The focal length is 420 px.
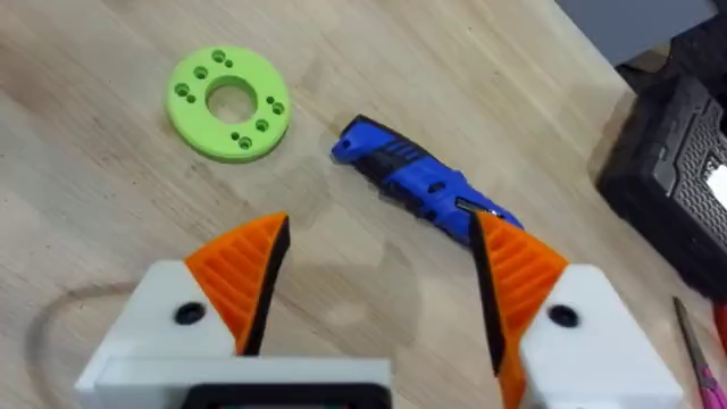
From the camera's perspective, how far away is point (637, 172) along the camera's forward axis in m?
0.419

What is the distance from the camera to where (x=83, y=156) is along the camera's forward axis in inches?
11.38

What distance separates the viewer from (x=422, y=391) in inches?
14.10

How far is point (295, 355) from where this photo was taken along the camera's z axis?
324mm

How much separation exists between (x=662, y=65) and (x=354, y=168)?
2074 millimetres

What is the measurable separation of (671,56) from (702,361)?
6.547 ft

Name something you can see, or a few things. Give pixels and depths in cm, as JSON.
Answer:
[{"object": "black case", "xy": [682, 170], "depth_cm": 43.1}]

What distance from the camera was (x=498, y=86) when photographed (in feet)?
1.430

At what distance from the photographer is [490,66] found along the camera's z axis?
17.15 inches

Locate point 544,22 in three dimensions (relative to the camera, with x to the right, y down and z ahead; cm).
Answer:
(20.2, -20.2, 47.4)

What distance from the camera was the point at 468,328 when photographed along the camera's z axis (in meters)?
0.384

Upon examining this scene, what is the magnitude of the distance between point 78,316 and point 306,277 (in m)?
0.155

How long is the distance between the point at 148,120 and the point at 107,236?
0.088 meters

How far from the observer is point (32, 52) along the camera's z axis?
0.286 m

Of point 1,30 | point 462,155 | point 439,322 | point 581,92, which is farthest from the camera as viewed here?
point 581,92

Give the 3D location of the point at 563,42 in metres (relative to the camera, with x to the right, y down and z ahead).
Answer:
(0.226, -0.181, 0.480)

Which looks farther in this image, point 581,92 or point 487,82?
point 581,92

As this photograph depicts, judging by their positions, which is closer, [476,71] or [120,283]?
[120,283]
